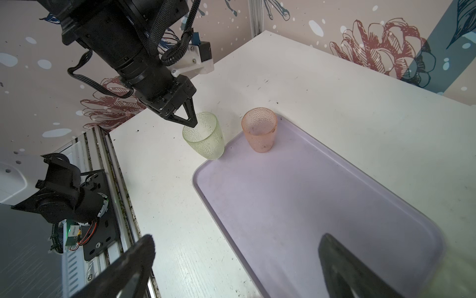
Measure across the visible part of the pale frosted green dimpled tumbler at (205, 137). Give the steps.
Physical span ≈ 6.5 cm
Edges: (194, 149), (219, 124)
Span in pixels = sqrt((219 - 194)^2 + (149 - 124)^2) = 35 px
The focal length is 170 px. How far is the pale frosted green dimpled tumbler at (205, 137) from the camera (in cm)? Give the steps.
Distance from the camera = focal length * physical span / span in pixels = 170 * 6.5 / 35 = 31.6 cm
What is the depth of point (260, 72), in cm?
55.9
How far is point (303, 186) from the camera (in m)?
0.336
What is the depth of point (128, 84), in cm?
23.0
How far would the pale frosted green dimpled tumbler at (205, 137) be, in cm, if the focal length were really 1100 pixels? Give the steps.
Distance from the camera = focal length * physical span / span in pixels = 1100 * 6.5 / 35 = 204.3 cm
